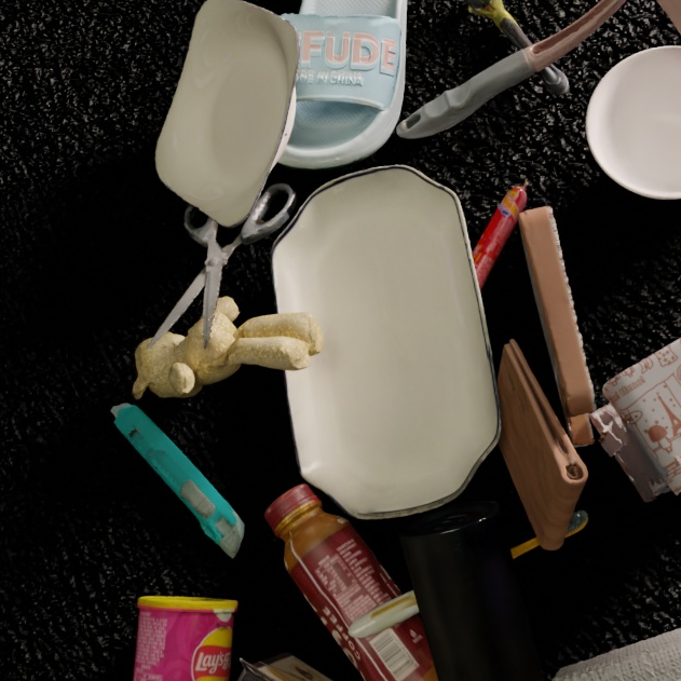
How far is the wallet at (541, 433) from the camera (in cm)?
67.2
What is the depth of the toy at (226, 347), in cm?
74.5
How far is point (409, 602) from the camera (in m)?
0.672
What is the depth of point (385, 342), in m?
0.724
